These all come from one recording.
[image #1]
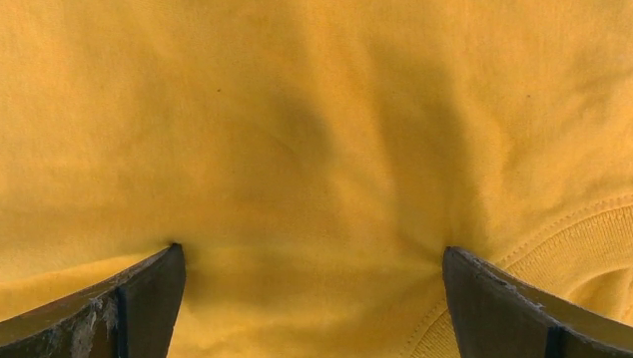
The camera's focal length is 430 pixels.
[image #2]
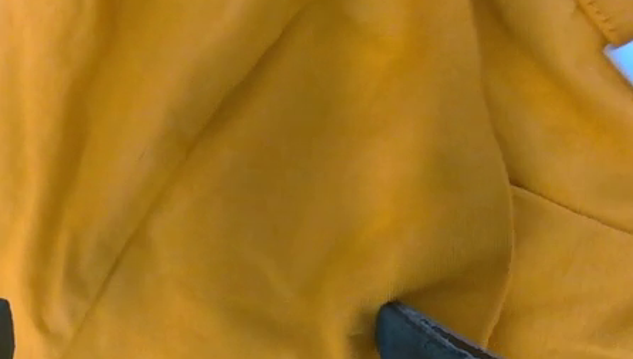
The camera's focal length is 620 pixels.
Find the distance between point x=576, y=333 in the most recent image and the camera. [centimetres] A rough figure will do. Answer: Around 15 centimetres.
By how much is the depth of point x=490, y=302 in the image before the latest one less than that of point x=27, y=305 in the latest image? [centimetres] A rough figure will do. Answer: 5 centimetres.
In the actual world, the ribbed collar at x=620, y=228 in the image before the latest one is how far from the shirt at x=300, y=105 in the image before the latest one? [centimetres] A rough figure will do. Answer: Around 11 centimetres.
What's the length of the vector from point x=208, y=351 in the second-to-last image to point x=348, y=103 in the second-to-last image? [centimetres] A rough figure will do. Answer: Around 10 centimetres.
